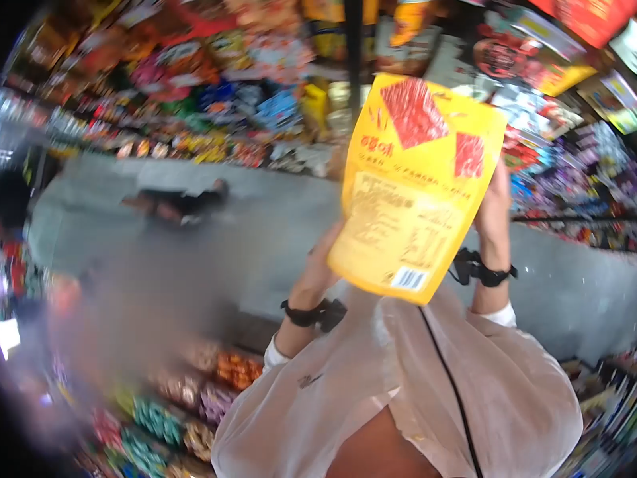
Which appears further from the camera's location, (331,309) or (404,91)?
(331,309)

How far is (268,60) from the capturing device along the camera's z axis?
0.560 metres

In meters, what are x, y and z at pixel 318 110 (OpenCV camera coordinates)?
(-0.009, -0.470, 0.815)

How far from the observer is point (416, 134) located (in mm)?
227

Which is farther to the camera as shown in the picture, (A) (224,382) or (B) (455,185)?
(A) (224,382)

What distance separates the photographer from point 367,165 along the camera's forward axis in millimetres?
254

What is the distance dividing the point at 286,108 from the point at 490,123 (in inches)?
30.09

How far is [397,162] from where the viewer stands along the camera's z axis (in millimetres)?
238

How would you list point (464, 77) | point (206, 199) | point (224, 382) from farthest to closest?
point (206, 199)
point (224, 382)
point (464, 77)

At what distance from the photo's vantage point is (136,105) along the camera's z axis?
85.6 cm

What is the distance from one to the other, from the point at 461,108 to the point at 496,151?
61 millimetres

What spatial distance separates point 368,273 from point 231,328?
4.364 feet

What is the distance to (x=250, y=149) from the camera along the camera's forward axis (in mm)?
1468

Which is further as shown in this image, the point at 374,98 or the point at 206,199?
the point at 206,199

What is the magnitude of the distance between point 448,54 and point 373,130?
496mm

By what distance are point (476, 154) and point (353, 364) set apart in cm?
29.1

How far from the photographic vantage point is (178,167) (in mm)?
1615

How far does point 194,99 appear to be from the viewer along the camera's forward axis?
87.5cm

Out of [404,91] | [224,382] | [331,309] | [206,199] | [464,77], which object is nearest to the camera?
[404,91]

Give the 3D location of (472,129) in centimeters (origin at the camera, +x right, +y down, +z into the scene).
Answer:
(16.2, -11.6, 20.5)

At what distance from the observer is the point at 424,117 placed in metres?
0.218

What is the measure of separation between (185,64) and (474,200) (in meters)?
0.925

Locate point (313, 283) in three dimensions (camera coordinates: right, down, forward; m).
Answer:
(-0.007, 0.064, 0.347)
